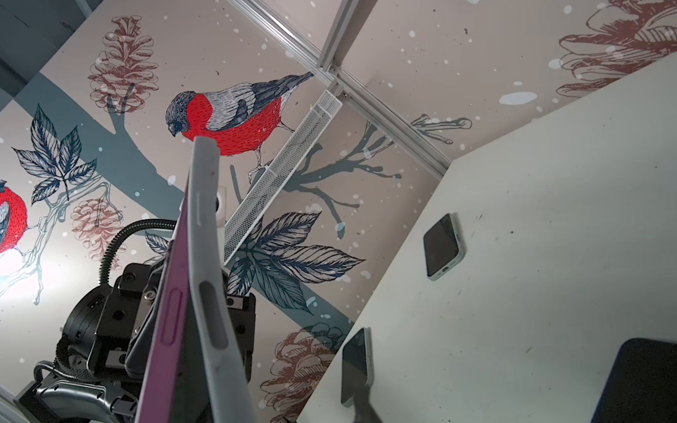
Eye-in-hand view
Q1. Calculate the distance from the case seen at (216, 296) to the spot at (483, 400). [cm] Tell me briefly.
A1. Roughly 38.1 centimetres in a straight line.

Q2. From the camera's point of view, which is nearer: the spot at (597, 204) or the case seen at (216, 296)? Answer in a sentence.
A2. I'd say the case seen at (216, 296).

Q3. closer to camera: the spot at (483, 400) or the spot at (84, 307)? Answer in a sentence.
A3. The spot at (84, 307) is nearer the lens.

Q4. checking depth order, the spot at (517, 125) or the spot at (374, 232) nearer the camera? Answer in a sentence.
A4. It looks like the spot at (517, 125) is nearer.

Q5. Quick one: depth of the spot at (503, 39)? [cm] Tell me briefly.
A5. 62.8 centimetres, roughly.

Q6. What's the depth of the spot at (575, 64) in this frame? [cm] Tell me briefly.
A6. Maybe 59.7 centimetres.

